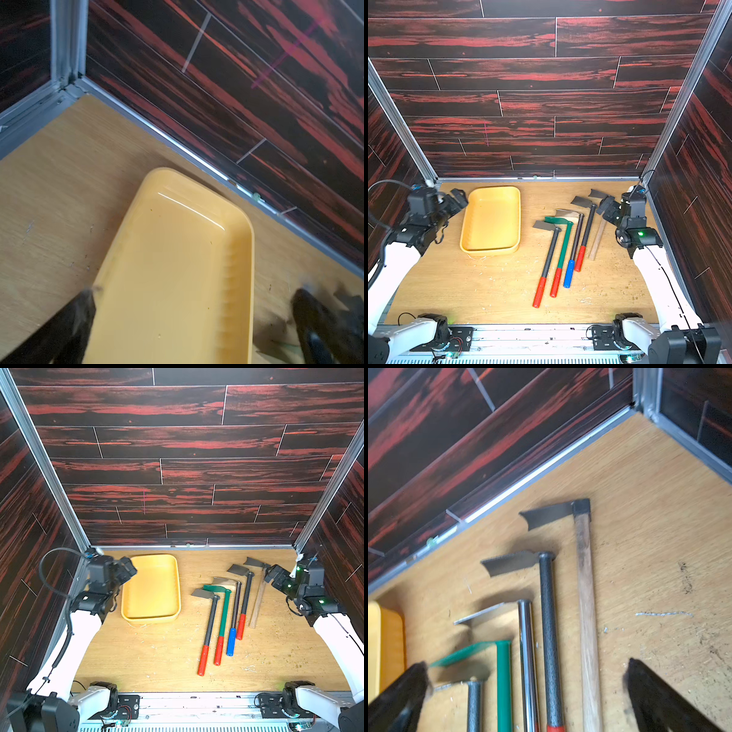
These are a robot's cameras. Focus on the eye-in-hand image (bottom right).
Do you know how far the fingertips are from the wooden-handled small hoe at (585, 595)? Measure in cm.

24

